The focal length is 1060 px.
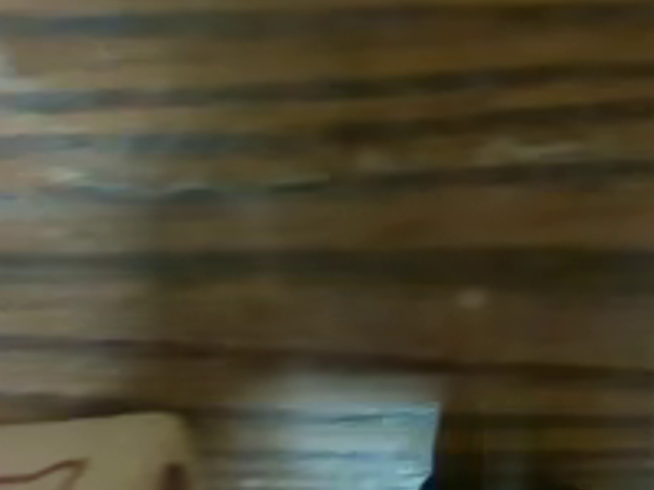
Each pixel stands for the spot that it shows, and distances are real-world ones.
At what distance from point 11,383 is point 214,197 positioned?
0.029 m

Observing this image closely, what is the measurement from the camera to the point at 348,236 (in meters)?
0.091

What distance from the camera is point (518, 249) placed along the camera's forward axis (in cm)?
8.8

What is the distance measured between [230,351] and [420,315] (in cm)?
1.8

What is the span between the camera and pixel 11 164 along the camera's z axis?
0.316 feet

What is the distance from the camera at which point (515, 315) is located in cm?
9.0

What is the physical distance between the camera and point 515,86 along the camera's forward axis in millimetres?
82

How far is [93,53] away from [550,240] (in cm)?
4.0

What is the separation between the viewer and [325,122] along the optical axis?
0.087 metres

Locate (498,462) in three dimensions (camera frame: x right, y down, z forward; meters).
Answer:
(0.016, 0.020, 0.097)

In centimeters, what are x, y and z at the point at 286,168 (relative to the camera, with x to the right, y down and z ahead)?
(-0.3, -0.6, 9.0)

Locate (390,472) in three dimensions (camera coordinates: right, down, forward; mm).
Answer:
(6, 21, 100)

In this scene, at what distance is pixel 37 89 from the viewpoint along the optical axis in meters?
0.093

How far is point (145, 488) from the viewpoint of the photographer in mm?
96

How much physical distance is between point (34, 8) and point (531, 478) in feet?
0.192

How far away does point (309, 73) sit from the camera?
0.086m
